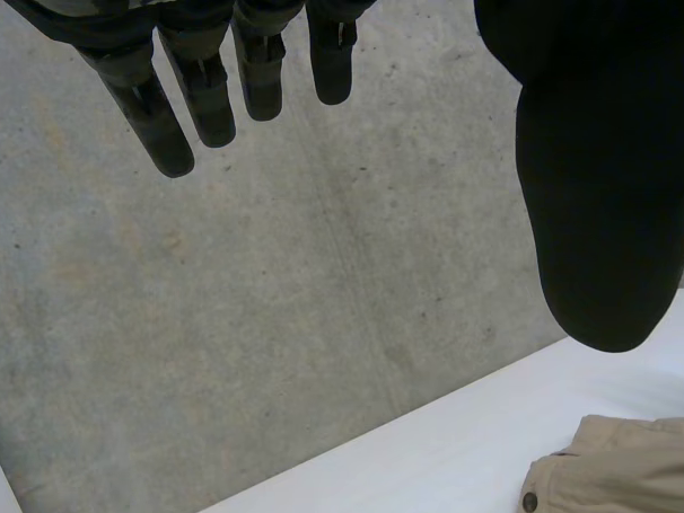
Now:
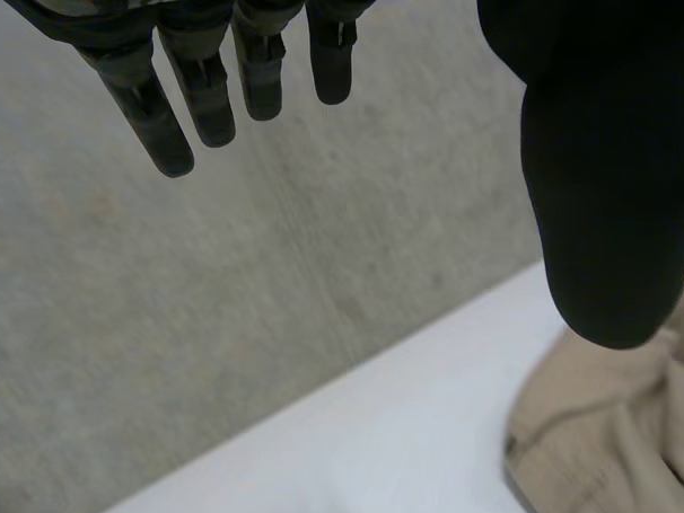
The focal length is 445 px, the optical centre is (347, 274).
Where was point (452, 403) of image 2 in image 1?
[501, 468]
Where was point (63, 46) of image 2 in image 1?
hidden
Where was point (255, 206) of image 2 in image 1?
[314, 249]
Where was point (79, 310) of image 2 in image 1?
[140, 337]
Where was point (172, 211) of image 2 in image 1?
[235, 248]
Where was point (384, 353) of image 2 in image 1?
[429, 405]
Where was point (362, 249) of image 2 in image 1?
[415, 298]
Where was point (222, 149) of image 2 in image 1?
[288, 192]
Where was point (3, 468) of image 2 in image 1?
[54, 484]
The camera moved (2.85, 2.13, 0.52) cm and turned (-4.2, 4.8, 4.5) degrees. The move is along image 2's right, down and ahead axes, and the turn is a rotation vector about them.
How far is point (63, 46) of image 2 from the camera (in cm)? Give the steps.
Match in image 1: hidden, so can't triangulate
Estimated depth ~ 59.8 cm
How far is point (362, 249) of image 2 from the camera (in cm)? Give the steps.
Match in image 1: (415, 298)
Lens distortion: small
With the camera's turn undone = (415, 298) rotated by (4.2, -4.8, -4.5) degrees = (378, 261)
Disparity in x = 378 - 362 = 16 px
Pixels from centre = 378 - 347 = 31 px
Depth = (focal length * move right - pixels from centre * move ahead) / disparity = (445 * 2.85 - 31 * 0.52) / 16 = (1268.25 - 16.12) / 16 = 1252.13 / 16 = 78.3 cm
